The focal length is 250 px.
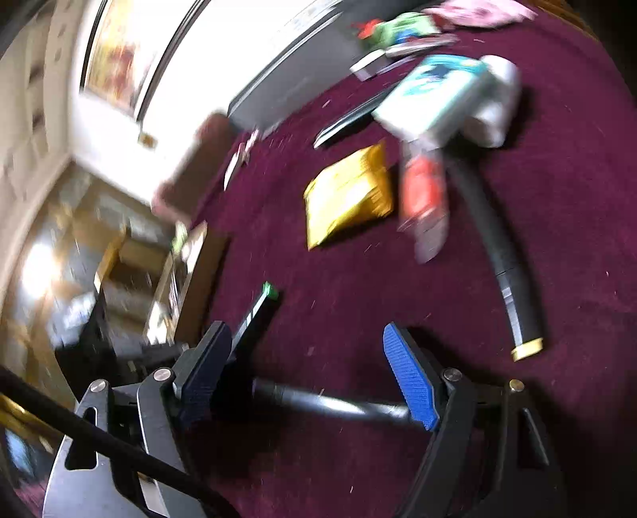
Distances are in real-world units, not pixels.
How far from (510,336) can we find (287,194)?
256 millimetres

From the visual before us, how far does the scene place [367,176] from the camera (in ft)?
0.483

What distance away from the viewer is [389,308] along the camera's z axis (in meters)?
0.128

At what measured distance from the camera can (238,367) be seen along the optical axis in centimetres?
20.3

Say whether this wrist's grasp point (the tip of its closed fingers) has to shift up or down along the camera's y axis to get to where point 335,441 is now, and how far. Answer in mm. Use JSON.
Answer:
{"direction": "down", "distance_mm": 64}

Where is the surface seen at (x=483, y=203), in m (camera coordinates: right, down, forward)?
(0.092, -0.030, 0.100)

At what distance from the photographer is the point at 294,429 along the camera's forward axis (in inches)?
5.21

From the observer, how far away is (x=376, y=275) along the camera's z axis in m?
0.144

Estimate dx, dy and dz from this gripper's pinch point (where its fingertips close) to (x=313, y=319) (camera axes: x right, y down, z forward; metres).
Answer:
(0.004, 0.003, 0.037)

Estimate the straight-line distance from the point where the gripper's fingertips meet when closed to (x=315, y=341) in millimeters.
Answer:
31

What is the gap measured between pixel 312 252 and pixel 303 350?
7.7cm

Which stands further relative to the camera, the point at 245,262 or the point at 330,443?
the point at 245,262

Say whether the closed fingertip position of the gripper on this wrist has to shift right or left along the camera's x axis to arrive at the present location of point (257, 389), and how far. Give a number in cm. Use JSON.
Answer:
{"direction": "left", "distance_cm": 3.9}

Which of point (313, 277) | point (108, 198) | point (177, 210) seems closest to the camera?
point (313, 277)

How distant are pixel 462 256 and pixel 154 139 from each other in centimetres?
278.5

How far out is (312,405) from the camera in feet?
0.436

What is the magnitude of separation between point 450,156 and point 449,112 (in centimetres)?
2.9

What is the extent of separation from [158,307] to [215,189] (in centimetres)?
32.5

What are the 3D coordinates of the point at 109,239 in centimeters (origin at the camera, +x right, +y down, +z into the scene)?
(-257.5, -29.2, 245.9)

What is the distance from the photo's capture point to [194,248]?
348 mm

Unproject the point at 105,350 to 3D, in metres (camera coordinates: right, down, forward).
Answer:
(-0.179, 0.080, 0.155)

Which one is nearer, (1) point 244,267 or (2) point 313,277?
(2) point 313,277

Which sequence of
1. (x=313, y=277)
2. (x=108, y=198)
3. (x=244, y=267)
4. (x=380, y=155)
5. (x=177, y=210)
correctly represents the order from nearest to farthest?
(x=380, y=155) < (x=313, y=277) < (x=244, y=267) < (x=177, y=210) < (x=108, y=198)

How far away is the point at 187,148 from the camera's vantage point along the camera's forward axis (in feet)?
4.635

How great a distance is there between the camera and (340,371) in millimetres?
131

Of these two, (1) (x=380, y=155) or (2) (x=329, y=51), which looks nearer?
(1) (x=380, y=155)

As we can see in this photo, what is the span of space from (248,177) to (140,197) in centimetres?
340.9
